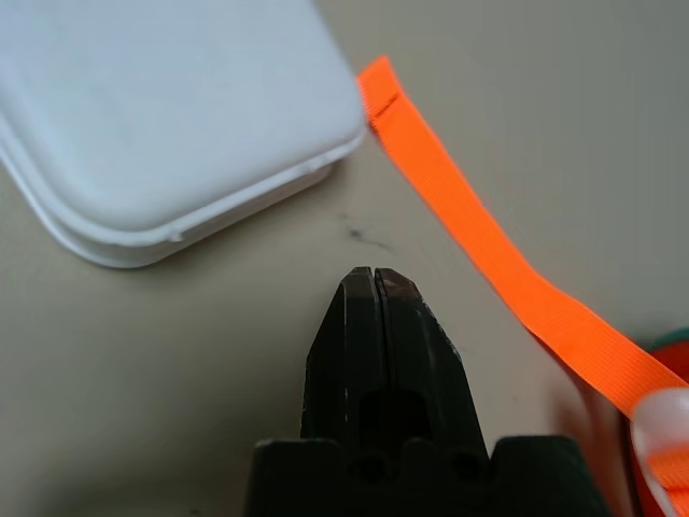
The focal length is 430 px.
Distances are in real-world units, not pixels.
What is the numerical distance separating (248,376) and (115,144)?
0.217 ft

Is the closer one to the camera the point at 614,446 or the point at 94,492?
the point at 94,492

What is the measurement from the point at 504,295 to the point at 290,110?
11.4cm

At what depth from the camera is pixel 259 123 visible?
0.114m

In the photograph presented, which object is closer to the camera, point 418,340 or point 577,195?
point 418,340

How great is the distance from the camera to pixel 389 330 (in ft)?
0.282

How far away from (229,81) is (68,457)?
0.098 m

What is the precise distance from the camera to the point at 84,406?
0.094 m

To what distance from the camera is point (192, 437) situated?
102 mm

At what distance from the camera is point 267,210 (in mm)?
135

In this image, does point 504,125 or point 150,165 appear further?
point 504,125

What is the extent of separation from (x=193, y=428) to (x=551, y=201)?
194 millimetres

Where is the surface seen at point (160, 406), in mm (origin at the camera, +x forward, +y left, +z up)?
(101, 42, -36)

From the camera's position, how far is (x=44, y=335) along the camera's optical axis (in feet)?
0.313

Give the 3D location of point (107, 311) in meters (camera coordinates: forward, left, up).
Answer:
(0.102, 0.056, -0.014)

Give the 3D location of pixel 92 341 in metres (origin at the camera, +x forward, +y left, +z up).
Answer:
(0.099, 0.058, -0.020)

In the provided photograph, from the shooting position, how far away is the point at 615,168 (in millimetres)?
251

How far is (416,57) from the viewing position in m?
0.192

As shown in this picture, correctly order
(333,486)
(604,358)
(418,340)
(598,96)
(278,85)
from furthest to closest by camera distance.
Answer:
(598,96), (604,358), (278,85), (418,340), (333,486)

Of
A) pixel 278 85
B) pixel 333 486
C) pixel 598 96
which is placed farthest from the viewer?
pixel 598 96

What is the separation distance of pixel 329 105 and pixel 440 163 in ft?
0.221

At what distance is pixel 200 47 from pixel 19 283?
7.4 cm

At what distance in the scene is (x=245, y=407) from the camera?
0.111m
